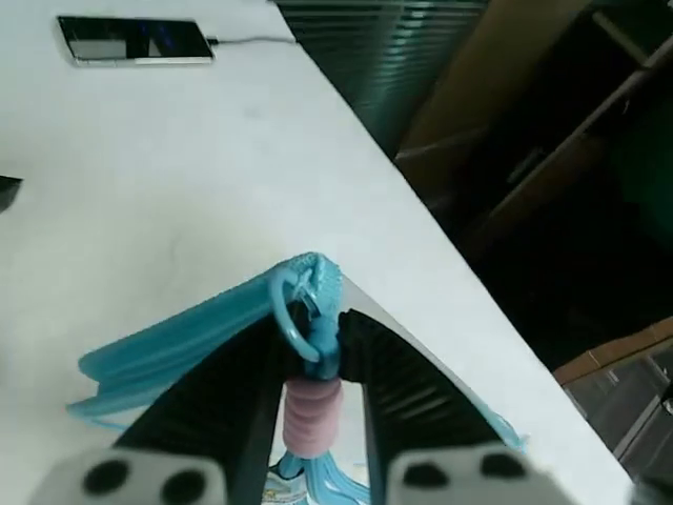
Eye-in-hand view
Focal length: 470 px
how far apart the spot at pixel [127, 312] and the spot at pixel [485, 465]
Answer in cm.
around 37.9 cm
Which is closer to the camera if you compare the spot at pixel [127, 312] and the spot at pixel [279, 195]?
the spot at pixel [127, 312]
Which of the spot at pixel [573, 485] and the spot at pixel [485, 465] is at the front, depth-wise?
the spot at pixel [485, 465]
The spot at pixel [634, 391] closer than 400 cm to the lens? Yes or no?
yes
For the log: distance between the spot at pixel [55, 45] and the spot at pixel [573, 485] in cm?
around 72.0 cm
